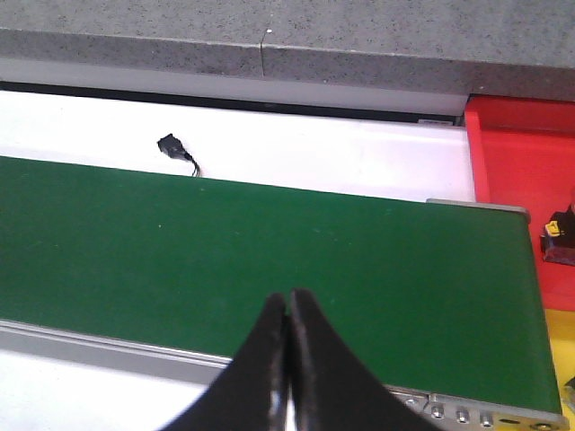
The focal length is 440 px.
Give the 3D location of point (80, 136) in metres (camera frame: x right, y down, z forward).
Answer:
(-0.240, -0.081, 0.523)

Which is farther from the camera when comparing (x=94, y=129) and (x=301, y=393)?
(x=94, y=129)

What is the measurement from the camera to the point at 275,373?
76 mm

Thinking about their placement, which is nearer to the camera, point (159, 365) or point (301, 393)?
point (301, 393)

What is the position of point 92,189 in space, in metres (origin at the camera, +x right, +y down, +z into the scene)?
(-0.164, -0.014, 0.379)

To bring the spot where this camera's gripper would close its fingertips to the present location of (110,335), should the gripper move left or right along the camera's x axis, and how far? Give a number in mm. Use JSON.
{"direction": "left", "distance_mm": 120}

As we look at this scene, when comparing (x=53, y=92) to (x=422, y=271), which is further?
(x=53, y=92)

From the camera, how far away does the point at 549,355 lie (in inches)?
11.06

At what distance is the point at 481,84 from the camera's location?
447 millimetres

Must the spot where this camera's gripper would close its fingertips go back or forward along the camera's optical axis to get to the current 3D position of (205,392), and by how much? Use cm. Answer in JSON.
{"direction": "back", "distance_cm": 4.6}

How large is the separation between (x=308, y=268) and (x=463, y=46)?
11.22 inches

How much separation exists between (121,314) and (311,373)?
26.5cm

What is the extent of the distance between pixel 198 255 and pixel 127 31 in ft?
0.95

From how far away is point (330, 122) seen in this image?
1.711ft

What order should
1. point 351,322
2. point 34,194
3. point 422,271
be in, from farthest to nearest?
point 34,194 → point 422,271 → point 351,322

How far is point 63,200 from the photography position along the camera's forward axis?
0.37 metres

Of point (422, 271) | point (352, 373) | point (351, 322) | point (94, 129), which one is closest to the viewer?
point (352, 373)

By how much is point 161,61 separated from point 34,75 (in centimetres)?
19.6

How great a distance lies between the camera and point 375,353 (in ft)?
0.94

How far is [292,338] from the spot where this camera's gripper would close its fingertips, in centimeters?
2.8

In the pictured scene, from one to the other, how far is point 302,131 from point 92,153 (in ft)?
0.79

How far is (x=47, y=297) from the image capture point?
1.045ft

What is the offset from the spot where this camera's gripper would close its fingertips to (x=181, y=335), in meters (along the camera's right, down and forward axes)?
(-0.072, 0.055, 0.181)

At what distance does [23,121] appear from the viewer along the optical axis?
0.54 metres

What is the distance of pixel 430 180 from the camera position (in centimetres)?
46.0

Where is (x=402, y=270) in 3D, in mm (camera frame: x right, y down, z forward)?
(85, 48, 320)

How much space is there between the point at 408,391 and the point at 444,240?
11.6 cm
